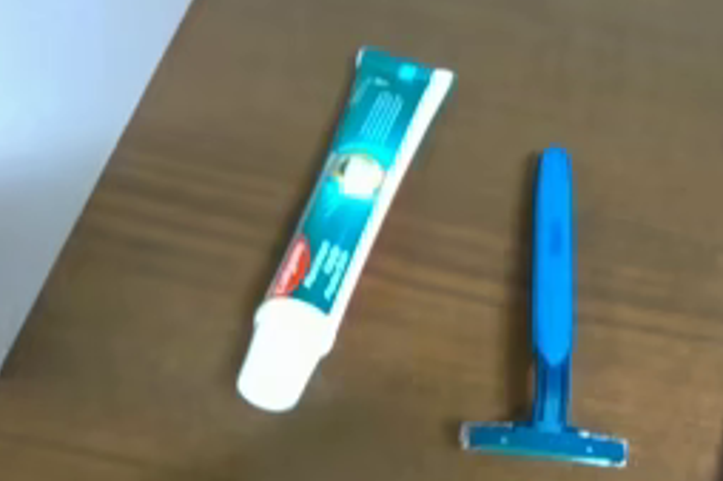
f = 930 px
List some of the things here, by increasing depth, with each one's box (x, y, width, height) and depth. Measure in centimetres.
blue razor: [461, 148, 168, 319], 24.2 cm
toothpaste tube: [236, 48, 219, 365], 31.0 cm

